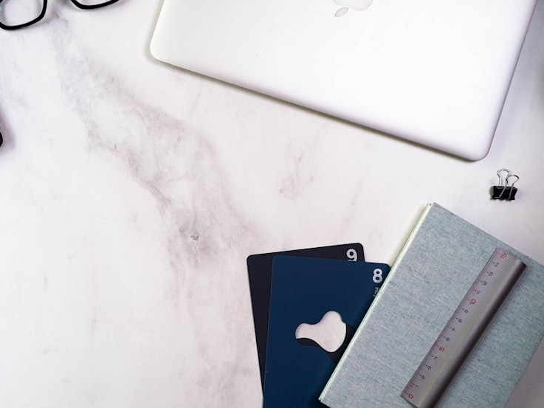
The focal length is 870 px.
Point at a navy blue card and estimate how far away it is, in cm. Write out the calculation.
Position in the image: (314, 323)
Endpoints: (277, 406), (340, 261)
Apparent span = √((340 - 277)² + (406 - 261)²) = 158 px
Real span ≈ 14.8 cm
Distance from the camera = focal length × real span / apparent span = 870 × 14.8 / 158 = 81.5 cm
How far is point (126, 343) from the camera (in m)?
0.806
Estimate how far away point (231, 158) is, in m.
0.818
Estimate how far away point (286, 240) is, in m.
0.819
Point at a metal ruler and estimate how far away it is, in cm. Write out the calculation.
Position in the image: (464, 329)
Endpoints: (414, 404), (513, 257)
Apparent span = √((513 - 414)² + (404 - 257)²) = 177 px
Real span ≈ 16.2 cm
Distance from the camera = focal length × real span / apparent span = 870 × 16.2 / 177 = 79.6 cm
